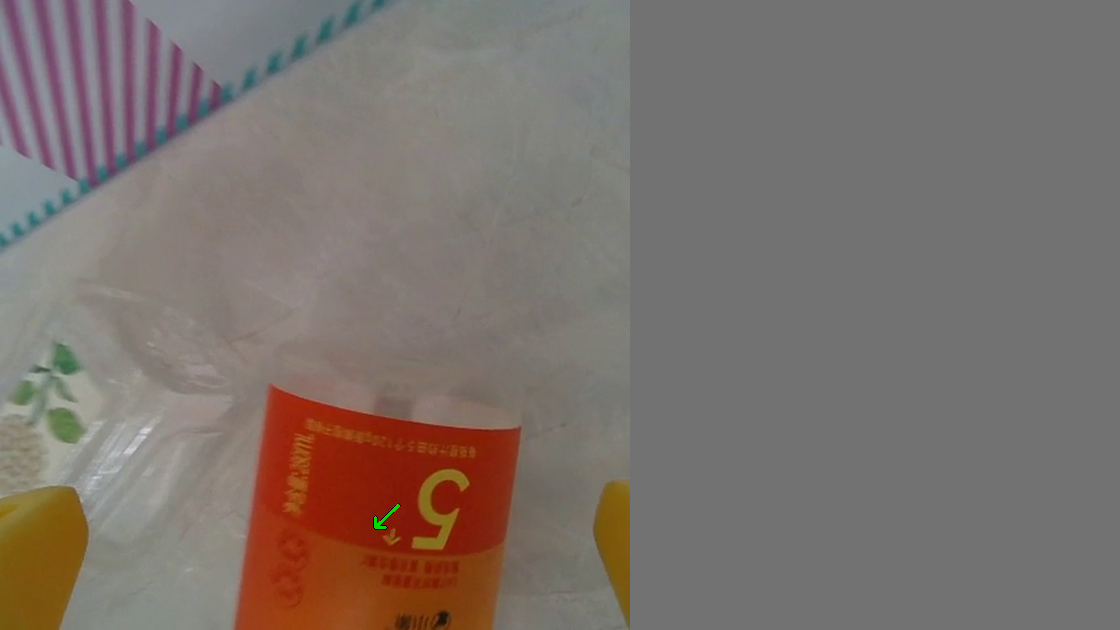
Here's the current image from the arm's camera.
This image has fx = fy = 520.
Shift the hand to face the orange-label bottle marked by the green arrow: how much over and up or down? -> Approximately 0.7 centimeters to the right and 0.3 centimeters down.
